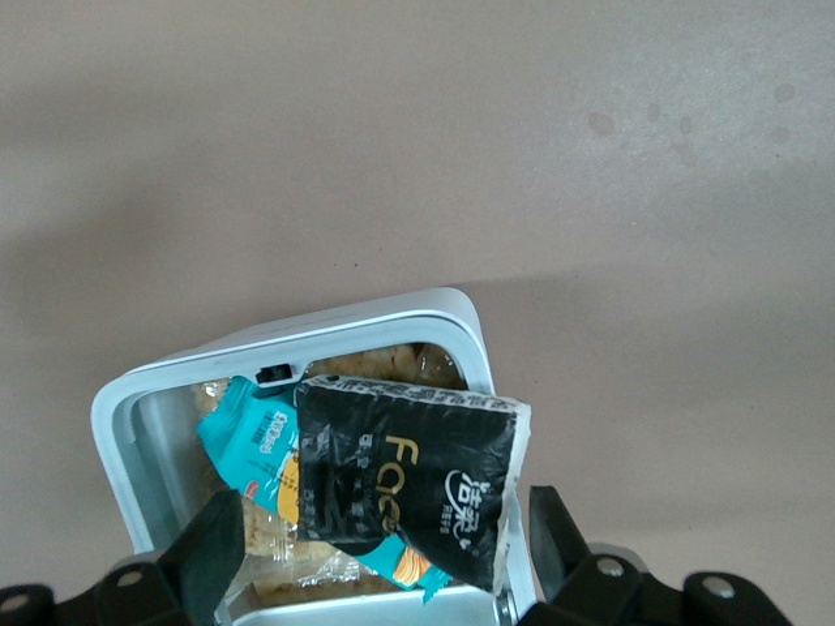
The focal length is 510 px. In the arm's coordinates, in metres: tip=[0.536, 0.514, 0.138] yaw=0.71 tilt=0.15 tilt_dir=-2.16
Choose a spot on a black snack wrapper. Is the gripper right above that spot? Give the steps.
Black snack wrapper: at (412, 462)
Going straight down, the gripper lands at: (388, 495)
Offset right in the image ≈ 0.008 m
Offset up in the image ≈ 0.013 m
Image right, in the arm's axes = (cos(yaw), sin(yaw)) = (cos(0.71), sin(0.71)) = (0.758, 0.652)
Image up, in the arm's axes = (-sin(yaw), cos(yaw)) = (-0.652, 0.758)
Move = offset right × image right + offset up × image up = 0.008 × (0.758, 0.652) + 0.013 × (-0.652, 0.758) = (-0.002, 0.015) m
Goal = tip + move = (0.536, 0.514) + (-0.002, 0.015) = (0.534, 0.529) m
Distance to move = √((-0.002)² + 0.015²) = 0.015 m
Lined up (within 0.02 m)? 0.015 < 0.02, so yes
